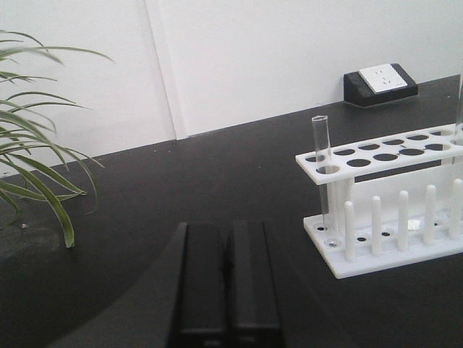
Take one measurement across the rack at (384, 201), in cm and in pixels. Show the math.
Physical size ≈ 14.2 cm
Opposite edges: (375, 138), (395, 266)
Size in pixels = √((395 − 375)² + (266 − 138)²) = 130 px
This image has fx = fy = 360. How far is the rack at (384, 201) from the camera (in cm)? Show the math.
Depth = focal length × physical size ÷ size in pixels = 360 × 14.2 ÷ 130 = 39.3 cm
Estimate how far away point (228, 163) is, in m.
0.668
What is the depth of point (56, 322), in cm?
35.8
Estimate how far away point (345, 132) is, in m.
0.721
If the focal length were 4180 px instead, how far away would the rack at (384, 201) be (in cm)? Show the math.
Depth = focal length × physical size ÷ size in pixels = 4180 × 14.2 ÷ 130 = 456.6 cm
